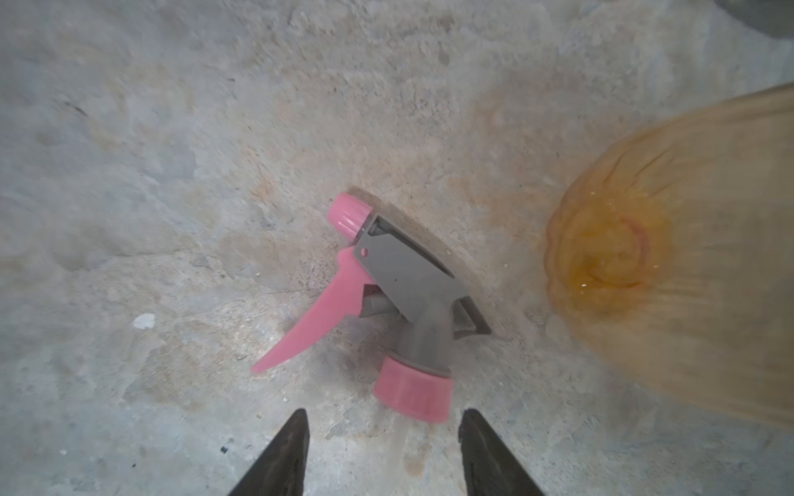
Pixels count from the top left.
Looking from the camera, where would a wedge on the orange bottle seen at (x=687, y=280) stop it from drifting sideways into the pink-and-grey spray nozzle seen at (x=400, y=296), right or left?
Left.
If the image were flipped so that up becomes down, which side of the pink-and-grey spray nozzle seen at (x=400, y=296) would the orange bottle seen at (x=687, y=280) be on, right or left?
Right.
